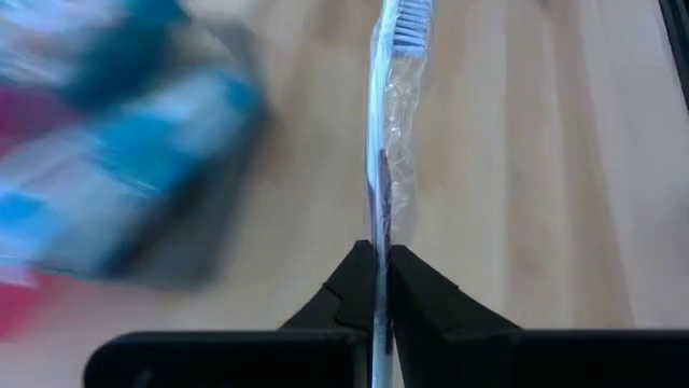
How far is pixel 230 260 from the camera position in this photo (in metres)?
0.264

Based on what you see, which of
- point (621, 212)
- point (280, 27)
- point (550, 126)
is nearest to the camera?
point (621, 212)

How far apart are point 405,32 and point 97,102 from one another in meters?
0.279

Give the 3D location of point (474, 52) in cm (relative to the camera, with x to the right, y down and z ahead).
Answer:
(12.0, -13.8, 32.9)

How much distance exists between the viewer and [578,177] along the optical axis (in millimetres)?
266

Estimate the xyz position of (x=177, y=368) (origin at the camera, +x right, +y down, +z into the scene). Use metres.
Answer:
(-0.018, 0.018, 0.036)

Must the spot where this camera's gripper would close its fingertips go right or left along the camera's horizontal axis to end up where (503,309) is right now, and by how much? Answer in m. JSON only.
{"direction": "right", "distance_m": 0.094}

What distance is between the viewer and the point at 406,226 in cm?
26.2

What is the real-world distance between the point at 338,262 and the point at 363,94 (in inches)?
6.19

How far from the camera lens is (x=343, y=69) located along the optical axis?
33.5cm

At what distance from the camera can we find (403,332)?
82mm

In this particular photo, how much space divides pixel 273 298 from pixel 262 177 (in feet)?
0.329

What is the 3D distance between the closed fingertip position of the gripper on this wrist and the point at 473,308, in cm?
4.6

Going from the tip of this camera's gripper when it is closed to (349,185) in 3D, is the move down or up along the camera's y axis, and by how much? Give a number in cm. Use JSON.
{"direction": "up", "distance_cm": 2.8}

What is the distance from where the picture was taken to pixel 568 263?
0.240 m

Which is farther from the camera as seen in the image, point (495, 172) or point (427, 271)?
point (495, 172)

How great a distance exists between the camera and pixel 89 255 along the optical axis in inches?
8.75

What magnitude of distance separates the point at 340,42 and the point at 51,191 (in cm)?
27.0

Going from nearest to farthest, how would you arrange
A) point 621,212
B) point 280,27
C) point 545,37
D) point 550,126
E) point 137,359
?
1. point 137,359
2. point 621,212
3. point 550,126
4. point 545,37
5. point 280,27

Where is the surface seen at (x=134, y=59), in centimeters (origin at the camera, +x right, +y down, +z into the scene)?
(-19.3, -12.4, 31.2)

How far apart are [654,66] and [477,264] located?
24.7 centimetres

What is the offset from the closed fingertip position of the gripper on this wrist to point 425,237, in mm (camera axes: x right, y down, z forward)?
(47, 11, 148)

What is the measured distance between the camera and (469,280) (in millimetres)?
242

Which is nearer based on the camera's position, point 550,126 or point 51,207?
point 51,207

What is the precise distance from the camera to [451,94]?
31.1 cm

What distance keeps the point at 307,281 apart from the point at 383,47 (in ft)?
0.581
